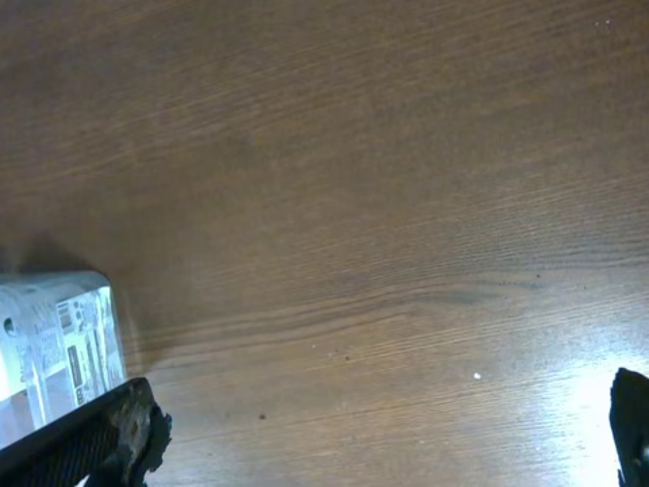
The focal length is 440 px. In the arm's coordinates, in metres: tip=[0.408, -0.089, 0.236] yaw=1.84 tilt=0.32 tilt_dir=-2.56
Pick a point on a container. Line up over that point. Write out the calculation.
Container: at (27, 333)
Going straight down, the gripper lands at: (399, 247)
Gap right in the picture ≈ -0.241 m
Gap up in the picture ≈ -0.052 m
Picture right, in the arm's axes = (cos(yaw), sin(yaw)) = (cos(1.84), sin(1.84)) = (-0.266, 0.964)
Picture up, in the arm's axes = (-sin(yaw), cos(yaw)) = (-0.964, -0.266)
Move = gap right * picture right + gap up * picture up = -0.241 * (-0.266, 0.964) + (-0.052) * (-0.964, -0.266) = (0.114, -0.218) m
New position = tip + move = (0.408, -0.089) + (0.114, -0.218) = (0.522, -0.307) m
Distance to move = sqrt(0.114^2 + (-0.218)^2) = 0.246 m
Lined up to begin with (within 0.02 m)? 0.246 >= 0.02, so no
